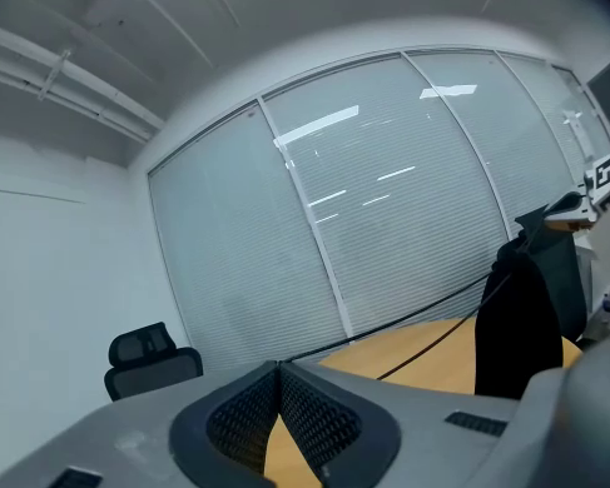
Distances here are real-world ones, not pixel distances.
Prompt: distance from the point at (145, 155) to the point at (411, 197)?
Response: 1958 mm

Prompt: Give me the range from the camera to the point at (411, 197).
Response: 957 mm

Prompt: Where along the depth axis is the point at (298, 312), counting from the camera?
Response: 988 mm

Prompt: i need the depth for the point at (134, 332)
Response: 620 mm

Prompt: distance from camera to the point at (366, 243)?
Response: 971 mm

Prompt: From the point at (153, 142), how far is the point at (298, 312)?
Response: 1778 mm

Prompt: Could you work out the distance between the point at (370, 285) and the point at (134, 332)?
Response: 1212 mm

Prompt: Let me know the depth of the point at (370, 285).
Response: 951 mm

